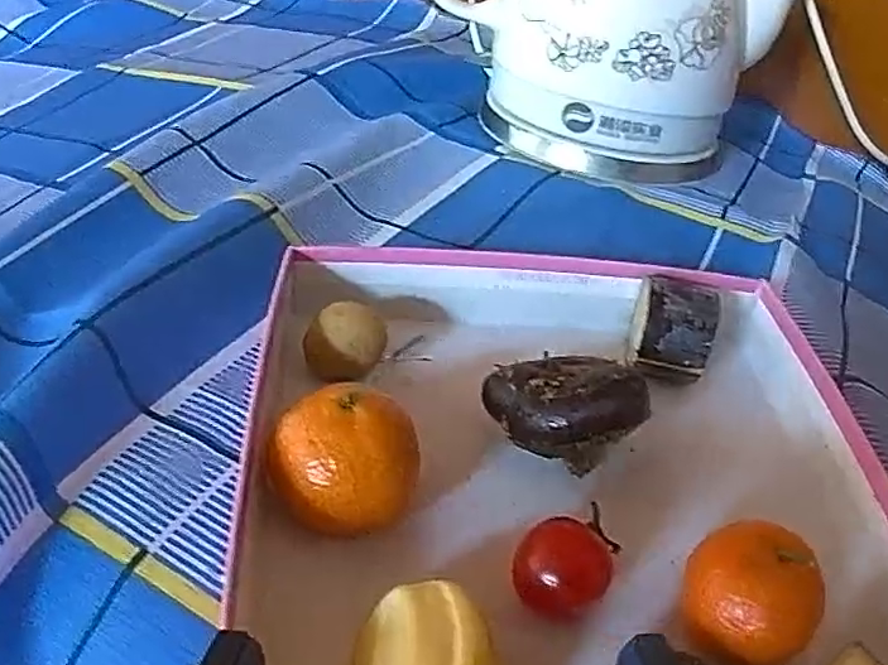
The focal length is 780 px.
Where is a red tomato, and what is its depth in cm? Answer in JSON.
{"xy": [561, 568], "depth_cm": 18.9}
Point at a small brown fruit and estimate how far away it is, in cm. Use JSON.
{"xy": [344, 337], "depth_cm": 24.7}
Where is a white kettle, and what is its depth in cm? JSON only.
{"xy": [615, 32], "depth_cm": 35.7}
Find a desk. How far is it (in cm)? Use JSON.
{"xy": [3, 170], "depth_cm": 37.5}
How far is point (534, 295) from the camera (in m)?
0.284
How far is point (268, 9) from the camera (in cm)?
62.5
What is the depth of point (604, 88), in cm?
38.0
